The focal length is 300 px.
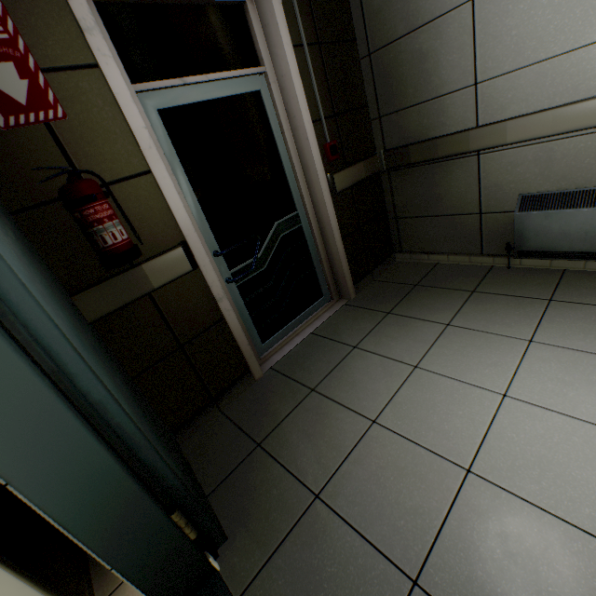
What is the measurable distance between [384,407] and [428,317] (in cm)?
95

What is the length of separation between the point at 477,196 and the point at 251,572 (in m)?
2.97

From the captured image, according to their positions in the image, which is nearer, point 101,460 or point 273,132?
point 101,460

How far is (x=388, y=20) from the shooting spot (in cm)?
235

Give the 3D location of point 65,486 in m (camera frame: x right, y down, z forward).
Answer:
(-0.68, 0.55, 0.87)

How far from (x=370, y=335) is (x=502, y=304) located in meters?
1.00

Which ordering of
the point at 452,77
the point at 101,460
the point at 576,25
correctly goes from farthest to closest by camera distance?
the point at 452,77
the point at 576,25
the point at 101,460

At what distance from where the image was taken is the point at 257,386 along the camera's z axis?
7.50 feet

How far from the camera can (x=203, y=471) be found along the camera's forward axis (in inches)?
69.7

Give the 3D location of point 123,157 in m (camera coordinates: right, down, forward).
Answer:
(-0.92, -0.74, 1.58)

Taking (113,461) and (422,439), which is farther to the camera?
(422,439)

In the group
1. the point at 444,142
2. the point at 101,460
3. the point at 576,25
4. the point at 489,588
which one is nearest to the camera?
the point at 101,460

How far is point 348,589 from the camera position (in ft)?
3.67

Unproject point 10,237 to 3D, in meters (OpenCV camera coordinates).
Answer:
(-0.97, -0.21, 1.01)

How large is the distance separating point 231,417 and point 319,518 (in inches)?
36.8

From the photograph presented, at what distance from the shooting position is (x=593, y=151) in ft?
6.40

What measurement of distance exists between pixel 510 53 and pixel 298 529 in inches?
122

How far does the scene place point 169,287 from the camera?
5.98ft

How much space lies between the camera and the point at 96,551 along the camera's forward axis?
954 mm

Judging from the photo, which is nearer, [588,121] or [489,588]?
[489,588]

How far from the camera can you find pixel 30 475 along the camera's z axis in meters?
0.81

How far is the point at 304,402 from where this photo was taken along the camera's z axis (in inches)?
78.6

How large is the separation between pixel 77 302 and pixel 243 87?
5.87ft
